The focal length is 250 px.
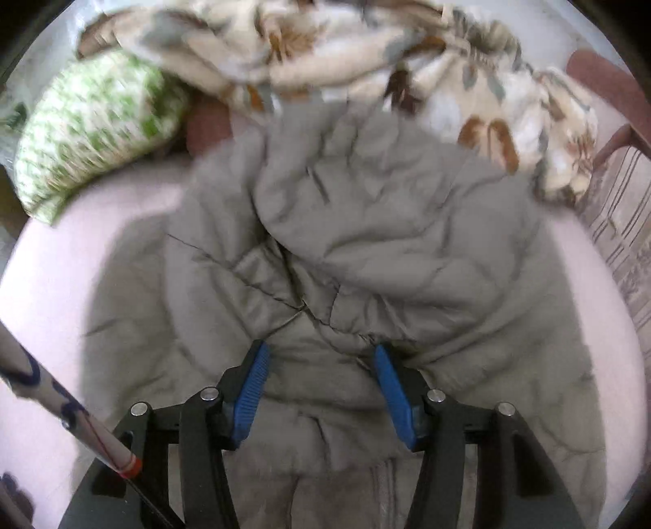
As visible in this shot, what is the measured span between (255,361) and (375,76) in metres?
0.355

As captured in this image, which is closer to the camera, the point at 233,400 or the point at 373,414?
the point at 233,400

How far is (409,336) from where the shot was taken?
0.122m

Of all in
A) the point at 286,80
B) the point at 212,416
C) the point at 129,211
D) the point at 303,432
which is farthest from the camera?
the point at 129,211

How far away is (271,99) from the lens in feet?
0.815

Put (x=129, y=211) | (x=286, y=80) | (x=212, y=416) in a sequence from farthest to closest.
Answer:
(x=129, y=211)
(x=286, y=80)
(x=212, y=416)

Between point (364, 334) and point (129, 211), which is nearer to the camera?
point (364, 334)

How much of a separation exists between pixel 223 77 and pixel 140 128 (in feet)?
0.398

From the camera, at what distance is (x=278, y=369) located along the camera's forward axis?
13.4 cm

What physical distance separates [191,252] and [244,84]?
24.2 centimetres

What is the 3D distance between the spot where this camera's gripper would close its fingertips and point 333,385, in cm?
2.1

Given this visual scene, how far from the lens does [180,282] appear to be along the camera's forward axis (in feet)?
0.452

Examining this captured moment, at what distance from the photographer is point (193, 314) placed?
5.18 inches

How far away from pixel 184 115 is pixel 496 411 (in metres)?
0.445

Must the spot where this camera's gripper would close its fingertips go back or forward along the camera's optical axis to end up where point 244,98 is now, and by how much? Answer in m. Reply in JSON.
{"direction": "forward", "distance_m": 0.112}

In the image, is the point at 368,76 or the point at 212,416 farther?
the point at 368,76

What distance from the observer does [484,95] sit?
0.248 metres

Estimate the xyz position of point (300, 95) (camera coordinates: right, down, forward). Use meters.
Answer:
(-0.027, -0.236, 0.253)

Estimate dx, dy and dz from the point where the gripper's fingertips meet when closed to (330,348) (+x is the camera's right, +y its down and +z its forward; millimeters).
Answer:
(3, 1, 7)

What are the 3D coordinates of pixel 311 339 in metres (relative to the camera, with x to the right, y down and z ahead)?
(-0.006, 0.032, 0.137)

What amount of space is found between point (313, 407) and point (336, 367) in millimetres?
26

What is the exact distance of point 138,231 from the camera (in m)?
0.177

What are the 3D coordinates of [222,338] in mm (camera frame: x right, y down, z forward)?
(-56, 32, 130)

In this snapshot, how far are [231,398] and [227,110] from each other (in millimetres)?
350

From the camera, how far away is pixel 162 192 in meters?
0.315

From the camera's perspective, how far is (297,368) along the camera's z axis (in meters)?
0.135

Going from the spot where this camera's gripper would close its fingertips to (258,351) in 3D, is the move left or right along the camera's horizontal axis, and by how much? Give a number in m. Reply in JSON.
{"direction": "left", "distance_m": 0.030}
